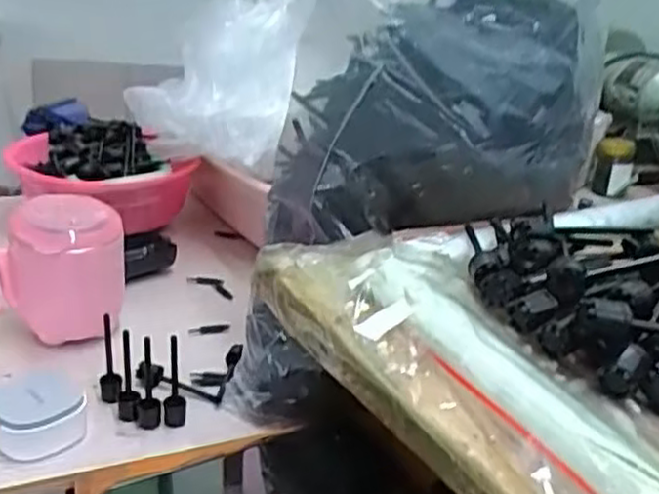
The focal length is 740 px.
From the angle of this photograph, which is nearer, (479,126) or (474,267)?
(474,267)

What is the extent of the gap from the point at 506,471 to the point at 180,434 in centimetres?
29.3

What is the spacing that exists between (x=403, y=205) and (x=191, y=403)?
0.646 feet

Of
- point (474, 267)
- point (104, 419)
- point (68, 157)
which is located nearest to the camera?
point (474, 267)

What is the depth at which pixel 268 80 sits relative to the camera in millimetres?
632

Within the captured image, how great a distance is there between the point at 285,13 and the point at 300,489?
38.9cm

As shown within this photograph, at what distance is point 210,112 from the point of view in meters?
0.66

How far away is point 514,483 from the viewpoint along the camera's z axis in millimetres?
226

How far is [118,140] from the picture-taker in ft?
2.40

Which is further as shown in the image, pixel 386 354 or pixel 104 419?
pixel 104 419

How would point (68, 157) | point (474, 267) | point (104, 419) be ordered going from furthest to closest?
point (68, 157), point (104, 419), point (474, 267)

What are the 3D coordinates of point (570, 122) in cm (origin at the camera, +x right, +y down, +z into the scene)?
(14.1, -7.3, 44.0)

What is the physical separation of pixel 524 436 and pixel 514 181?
0.22 metres

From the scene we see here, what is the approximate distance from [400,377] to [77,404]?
251 mm

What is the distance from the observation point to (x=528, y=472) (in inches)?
8.94

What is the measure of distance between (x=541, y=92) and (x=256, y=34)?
300mm

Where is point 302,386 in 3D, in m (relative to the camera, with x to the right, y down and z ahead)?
(-0.017, 0.088, 0.470)

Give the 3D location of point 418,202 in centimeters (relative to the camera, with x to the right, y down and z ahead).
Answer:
(5.1, -2.5, 42.8)

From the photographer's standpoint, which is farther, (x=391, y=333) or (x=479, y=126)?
(x=479, y=126)

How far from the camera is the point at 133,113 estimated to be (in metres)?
0.73

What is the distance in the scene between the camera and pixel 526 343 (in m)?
0.29

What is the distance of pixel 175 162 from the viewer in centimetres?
71.6

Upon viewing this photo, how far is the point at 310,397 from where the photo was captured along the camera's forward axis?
46.6cm
